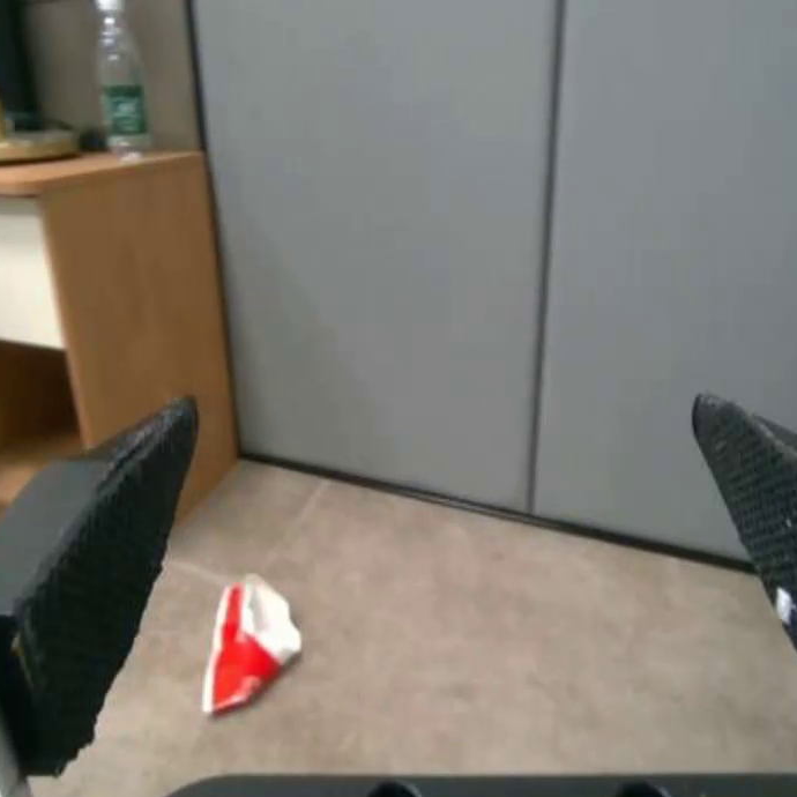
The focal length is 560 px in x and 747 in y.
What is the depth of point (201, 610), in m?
0.793
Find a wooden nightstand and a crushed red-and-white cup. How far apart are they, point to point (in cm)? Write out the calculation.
Wooden nightstand: pixel (35, 278), depth ≈ 72.1 cm
Crushed red-and-white cup: pixel (250, 645), depth ≈ 70.1 cm
Gap across the image ≈ 44.8 cm
Depth gap = 72.1 - 70.1 = 2.0 cm
Distance = √(gap across the image² + depth gap²) = √(44.8² + 2.0²) = 44.8 cm
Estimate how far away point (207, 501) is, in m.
0.999
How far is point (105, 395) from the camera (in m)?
0.799
